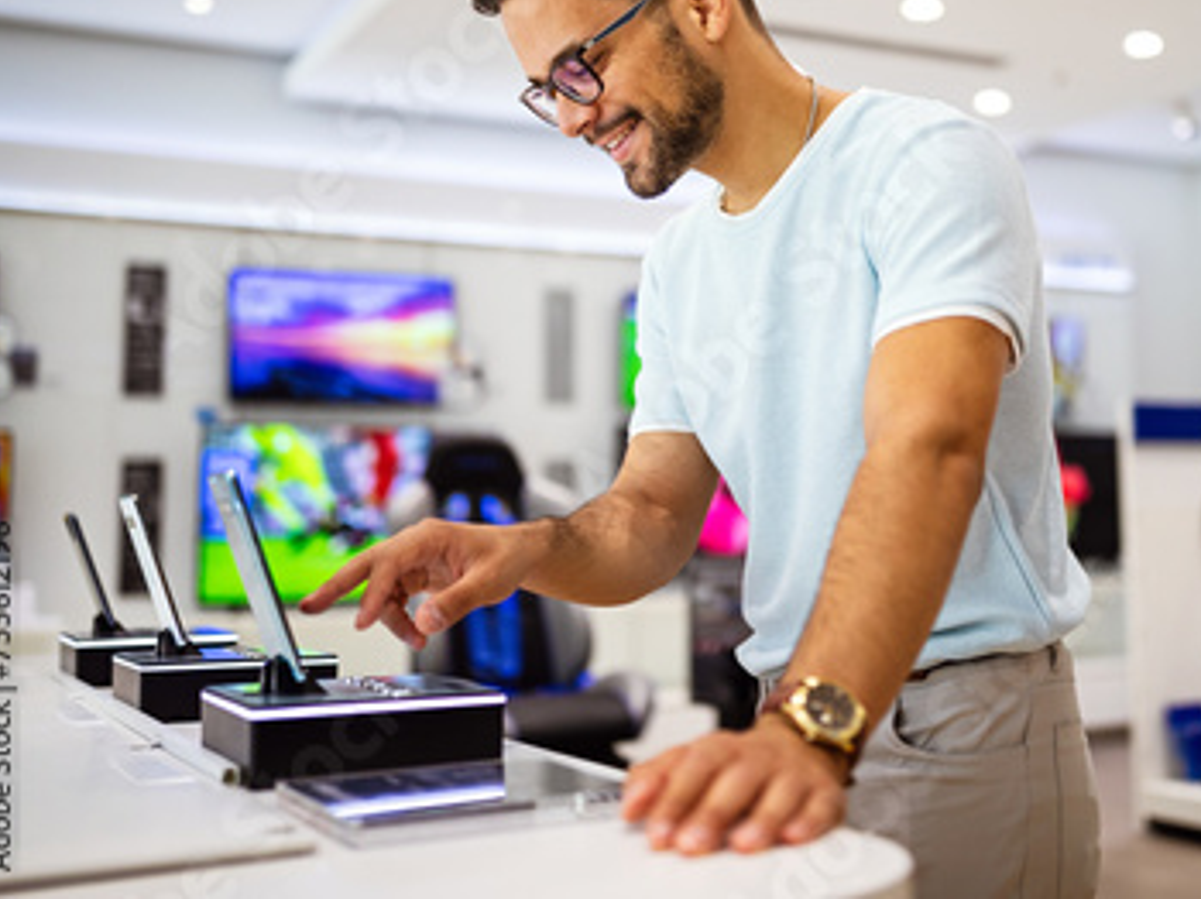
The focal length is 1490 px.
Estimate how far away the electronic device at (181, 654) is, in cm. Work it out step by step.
Endpoints: (120, 502), (336, 674)
True span ≈ 29.7 cm
Apparent span = √((336 − 120)² + (674 − 502)²) = 276 px
Depth = focal length × true span ÷ apparent span = 1490 × 29.7 ÷ 276 = 160.3 cm
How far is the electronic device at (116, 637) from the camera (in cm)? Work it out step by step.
Endpoints: (63, 515), (234, 646)
True span ≈ 29.0 cm
Apparent span = √((234 − 63)² + (646 − 515)²) = 215 px
Depth = focal length × true span ÷ apparent span = 1490 × 29.0 ÷ 215 = 201.0 cm
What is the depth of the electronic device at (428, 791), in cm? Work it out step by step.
Endpoints: (293, 815), (615, 773)
True span ≈ 22.8 cm
Apparent span = √((615 − 293)² + (815 − 773)²) = 325 px
Depth = focal length × true span ÷ apparent span = 1490 × 22.8 ÷ 325 = 104.5 cm
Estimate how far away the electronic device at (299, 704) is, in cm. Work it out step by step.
Endpoints: (210, 487), (503, 731)
True span ≈ 31.0 cm
Apparent span = √((503 − 210)² + (731 − 487)²) = 381 px
Depth = focal length × true span ÷ apparent span = 1490 × 31.0 ÷ 381 = 121.2 cm
